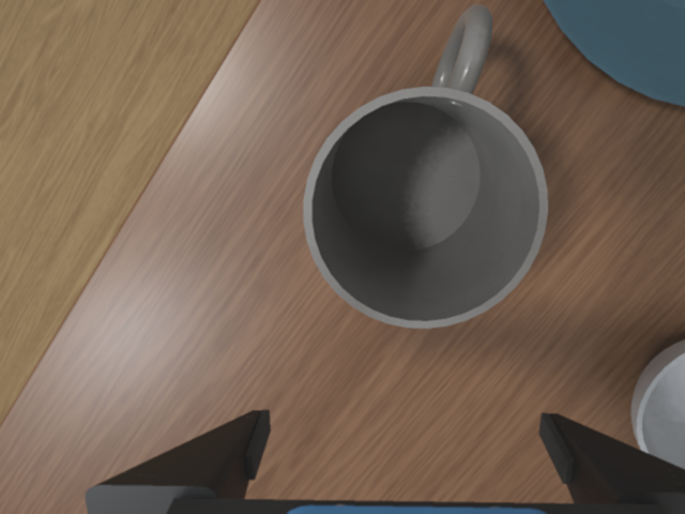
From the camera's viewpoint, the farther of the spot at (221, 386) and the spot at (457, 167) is the spot at (221, 386).
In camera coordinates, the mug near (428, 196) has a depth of 11.1 in.
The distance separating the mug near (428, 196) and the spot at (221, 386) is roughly 6.8 in.
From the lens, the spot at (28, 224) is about 50.4 in away.
